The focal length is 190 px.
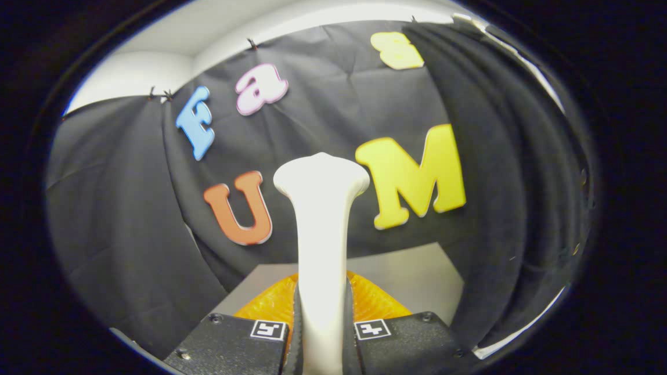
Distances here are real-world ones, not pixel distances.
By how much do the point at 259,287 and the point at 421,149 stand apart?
0.66 meters

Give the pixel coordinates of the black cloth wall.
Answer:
[122, 218]

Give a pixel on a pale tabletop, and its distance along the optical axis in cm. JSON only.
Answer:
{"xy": [418, 277], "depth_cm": 30.0}

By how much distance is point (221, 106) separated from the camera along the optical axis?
556 mm

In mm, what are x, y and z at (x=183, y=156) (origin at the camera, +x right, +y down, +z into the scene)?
(-634, -167, 595)

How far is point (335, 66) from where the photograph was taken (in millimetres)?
521

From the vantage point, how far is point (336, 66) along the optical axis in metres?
0.52

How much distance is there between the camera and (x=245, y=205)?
24.12 inches

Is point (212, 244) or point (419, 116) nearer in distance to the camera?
point (419, 116)

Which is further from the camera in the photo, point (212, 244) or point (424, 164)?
point (212, 244)

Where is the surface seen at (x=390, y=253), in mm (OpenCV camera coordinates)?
(146, 189, 427)

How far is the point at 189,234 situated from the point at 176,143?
0.48 meters

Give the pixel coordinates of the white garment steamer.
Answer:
(321, 241)

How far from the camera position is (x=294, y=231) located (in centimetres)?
61.7

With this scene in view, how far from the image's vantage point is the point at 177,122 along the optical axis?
56.4cm

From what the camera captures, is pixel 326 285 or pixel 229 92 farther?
pixel 229 92

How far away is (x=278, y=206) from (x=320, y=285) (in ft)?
1.77

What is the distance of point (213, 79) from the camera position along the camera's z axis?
1.761 feet

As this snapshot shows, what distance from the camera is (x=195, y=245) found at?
632 millimetres

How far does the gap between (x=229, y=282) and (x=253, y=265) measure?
0.758 ft
